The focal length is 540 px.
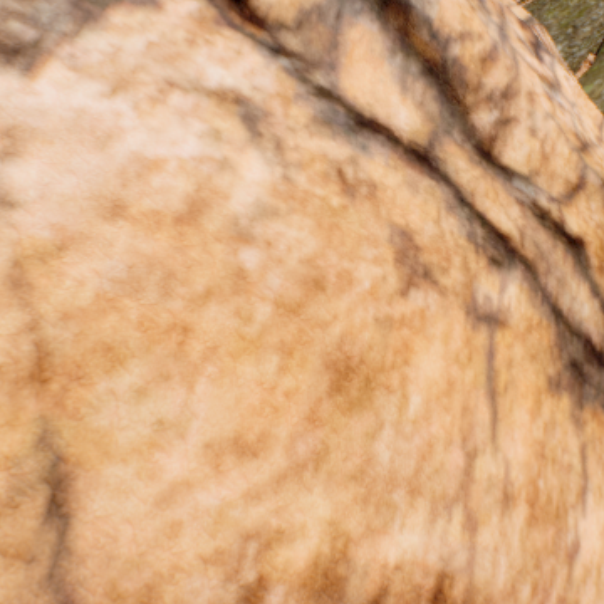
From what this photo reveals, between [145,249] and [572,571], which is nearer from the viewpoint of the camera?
[145,249]

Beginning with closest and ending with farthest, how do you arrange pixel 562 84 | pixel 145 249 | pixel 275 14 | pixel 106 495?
pixel 106 495, pixel 145 249, pixel 275 14, pixel 562 84

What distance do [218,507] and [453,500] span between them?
5.29 feet

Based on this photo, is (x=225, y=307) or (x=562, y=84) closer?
(x=225, y=307)

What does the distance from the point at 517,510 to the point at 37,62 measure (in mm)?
4168

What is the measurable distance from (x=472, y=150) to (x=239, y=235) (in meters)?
2.72

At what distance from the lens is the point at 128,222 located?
2.89 metres

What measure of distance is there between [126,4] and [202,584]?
3.33 metres

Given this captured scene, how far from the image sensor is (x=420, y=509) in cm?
344

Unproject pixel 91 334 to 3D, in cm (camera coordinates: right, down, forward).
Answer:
(-91, 12, 262)

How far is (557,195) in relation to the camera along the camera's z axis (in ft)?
17.1

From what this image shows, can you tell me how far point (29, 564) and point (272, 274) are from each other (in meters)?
1.62

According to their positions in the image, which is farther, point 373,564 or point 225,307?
point 373,564

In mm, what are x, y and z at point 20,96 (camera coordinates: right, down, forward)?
(-1418, -1073, 2877)

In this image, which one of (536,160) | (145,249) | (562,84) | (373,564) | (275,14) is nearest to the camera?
(145,249)

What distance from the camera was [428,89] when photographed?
463 cm

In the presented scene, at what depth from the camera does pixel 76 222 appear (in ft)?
9.08

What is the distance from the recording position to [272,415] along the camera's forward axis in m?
3.02

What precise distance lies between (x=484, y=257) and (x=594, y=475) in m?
2.10

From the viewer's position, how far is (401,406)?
3.49 metres

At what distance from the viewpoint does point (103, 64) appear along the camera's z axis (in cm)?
318

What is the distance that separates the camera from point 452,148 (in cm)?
459

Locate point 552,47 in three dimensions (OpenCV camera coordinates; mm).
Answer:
(4385, -4453, 8361)
